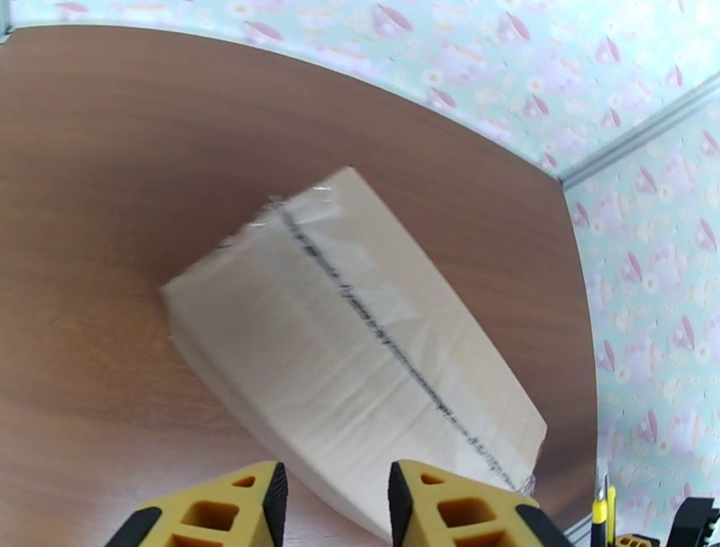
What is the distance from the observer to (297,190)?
0.399 m

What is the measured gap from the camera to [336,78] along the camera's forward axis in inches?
19.06

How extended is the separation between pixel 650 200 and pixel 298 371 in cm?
79.3

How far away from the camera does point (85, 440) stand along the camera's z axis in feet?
0.778

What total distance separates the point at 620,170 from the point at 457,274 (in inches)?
21.64

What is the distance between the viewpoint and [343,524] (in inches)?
12.21

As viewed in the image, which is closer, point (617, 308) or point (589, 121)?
point (589, 121)

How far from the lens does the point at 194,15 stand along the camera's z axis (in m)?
0.402

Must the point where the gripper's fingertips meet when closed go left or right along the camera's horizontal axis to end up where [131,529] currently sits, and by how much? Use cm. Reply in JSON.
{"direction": "left", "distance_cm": 4.2}

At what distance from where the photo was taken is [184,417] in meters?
0.284

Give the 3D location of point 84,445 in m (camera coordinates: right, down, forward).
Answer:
(-0.214, 0.135, 0.235)

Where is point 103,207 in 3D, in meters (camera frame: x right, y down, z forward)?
(-0.223, -0.072, 0.299)

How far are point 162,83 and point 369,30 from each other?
11.77 inches

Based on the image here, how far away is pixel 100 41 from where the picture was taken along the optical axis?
335mm

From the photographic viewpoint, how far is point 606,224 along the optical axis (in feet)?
2.174

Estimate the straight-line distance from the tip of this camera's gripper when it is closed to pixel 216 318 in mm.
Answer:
98

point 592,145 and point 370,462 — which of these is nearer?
point 370,462

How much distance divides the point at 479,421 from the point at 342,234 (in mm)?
132

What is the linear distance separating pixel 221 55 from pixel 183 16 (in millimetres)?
110

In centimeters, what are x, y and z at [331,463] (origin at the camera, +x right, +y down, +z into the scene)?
(-0.5, 8.6, 16.6)

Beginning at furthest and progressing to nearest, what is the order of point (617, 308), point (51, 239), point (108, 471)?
point (617, 308) → point (51, 239) → point (108, 471)

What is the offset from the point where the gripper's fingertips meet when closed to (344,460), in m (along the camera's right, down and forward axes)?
(-0.001, 0.036, 0.078)

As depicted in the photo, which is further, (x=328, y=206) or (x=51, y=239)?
(x=51, y=239)

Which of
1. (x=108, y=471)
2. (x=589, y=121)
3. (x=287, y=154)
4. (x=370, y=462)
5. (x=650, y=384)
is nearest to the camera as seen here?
(x=370, y=462)

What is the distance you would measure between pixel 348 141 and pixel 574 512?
703 millimetres

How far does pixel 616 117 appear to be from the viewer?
54.5 centimetres

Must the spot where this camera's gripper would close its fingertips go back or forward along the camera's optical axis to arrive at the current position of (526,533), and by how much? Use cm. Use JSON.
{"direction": "back", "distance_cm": 4.0}
